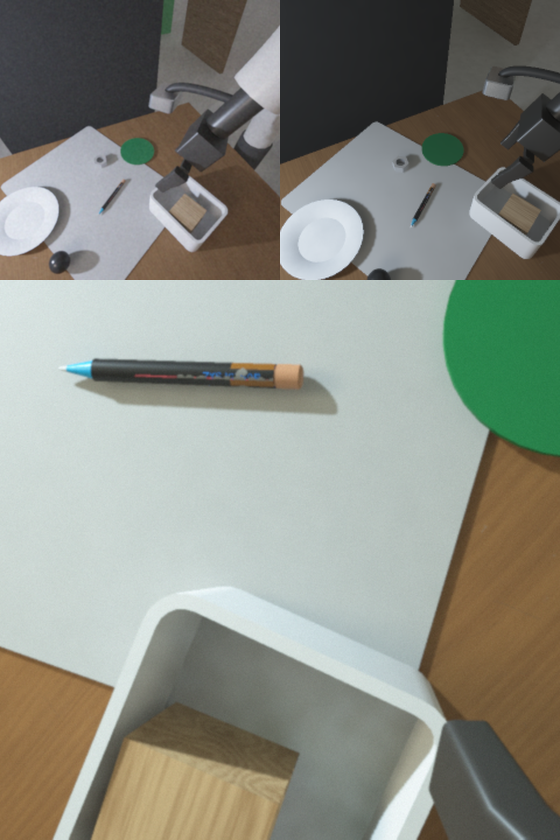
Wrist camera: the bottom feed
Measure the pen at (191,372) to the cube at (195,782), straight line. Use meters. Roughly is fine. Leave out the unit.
0.16
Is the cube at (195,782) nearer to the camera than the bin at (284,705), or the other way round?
cube
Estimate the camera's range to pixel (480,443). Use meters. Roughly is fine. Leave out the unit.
0.25
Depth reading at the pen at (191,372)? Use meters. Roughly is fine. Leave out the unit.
0.26
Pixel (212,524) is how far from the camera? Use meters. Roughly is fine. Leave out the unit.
0.26
